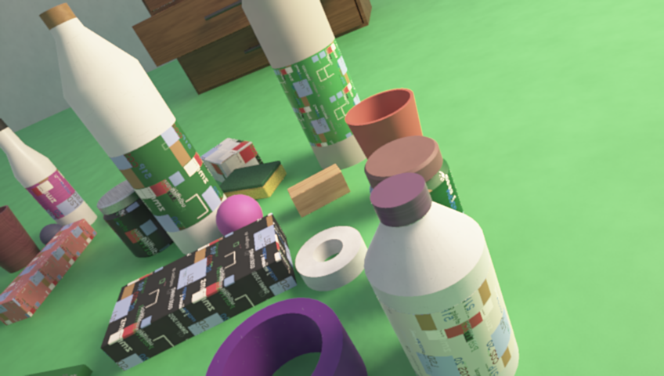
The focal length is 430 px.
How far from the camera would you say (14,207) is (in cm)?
120.0

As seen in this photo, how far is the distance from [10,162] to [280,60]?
55.6 cm

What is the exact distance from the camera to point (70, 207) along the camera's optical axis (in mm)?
794

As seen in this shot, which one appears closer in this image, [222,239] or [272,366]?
[272,366]

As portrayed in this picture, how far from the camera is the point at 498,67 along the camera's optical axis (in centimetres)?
65.4

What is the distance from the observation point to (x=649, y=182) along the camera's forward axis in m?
0.349

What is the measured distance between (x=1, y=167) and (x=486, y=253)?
2.384m

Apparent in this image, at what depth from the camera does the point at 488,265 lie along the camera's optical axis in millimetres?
232

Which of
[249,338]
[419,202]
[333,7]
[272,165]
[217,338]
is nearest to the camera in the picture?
[419,202]

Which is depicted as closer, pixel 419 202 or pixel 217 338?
pixel 419 202

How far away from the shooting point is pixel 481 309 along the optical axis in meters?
0.231

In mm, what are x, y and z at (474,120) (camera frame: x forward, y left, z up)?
(551, -181, 86)

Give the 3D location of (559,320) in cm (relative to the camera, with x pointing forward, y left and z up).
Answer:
(28.4, -15.0, -8.7)

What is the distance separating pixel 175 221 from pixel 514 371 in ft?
1.345

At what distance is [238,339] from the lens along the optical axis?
0.321m

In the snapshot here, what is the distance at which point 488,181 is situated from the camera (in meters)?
0.435

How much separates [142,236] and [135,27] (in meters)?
0.872
